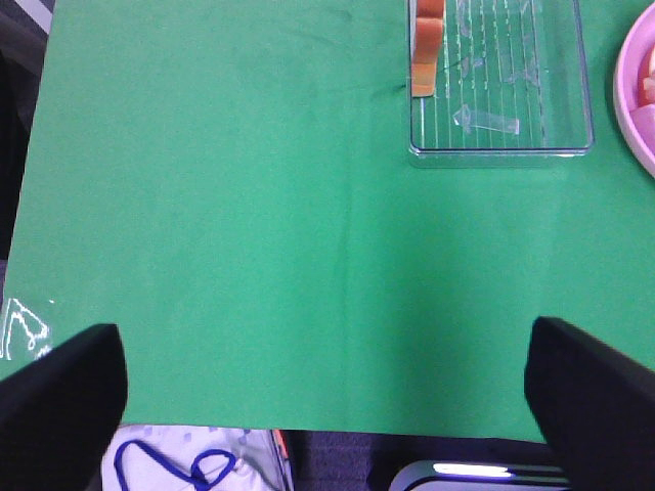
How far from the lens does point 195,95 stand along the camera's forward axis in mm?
445

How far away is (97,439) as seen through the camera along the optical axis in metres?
0.107

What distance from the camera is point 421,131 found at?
1.396ft

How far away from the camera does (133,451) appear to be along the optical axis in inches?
15.30

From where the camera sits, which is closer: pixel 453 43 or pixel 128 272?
pixel 128 272

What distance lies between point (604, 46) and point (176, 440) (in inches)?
18.70

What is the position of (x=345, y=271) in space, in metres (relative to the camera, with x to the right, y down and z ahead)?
(0.016, 0.039, 0.404)

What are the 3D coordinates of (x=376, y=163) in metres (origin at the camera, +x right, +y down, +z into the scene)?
(0.042, -0.050, 0.423)

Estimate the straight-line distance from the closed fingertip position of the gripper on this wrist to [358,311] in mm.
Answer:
280

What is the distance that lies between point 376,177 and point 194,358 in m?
0.205

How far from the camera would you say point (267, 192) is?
1.385 ft

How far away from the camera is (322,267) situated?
0.406 m

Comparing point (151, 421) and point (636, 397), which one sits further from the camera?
point (151, 421)

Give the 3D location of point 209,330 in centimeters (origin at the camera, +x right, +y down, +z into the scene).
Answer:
(-9.2, 8.5, 40.1)

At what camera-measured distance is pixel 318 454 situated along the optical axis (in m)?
0.382

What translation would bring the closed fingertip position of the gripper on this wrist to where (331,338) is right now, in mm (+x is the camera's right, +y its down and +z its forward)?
(4, 58, 274)

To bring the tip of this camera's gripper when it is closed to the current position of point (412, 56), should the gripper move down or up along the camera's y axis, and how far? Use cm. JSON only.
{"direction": "up", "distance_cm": 15.7}

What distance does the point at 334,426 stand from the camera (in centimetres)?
38.1

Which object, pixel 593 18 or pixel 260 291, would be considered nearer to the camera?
pixel 260 291

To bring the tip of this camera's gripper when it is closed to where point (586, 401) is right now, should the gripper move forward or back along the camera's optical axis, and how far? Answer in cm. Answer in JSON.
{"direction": "back", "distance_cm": 2.3}

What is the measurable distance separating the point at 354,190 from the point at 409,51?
0.116 metres

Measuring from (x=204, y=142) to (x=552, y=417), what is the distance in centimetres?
37.6

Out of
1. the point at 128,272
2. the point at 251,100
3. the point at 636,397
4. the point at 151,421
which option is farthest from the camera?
the point at 251,100

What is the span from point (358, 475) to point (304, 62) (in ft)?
1.111

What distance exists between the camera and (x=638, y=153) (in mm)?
395

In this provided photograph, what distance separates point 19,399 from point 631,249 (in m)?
0.426

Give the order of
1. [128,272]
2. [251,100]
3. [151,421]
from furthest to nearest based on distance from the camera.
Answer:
[251,100], [128,272], [151,421]
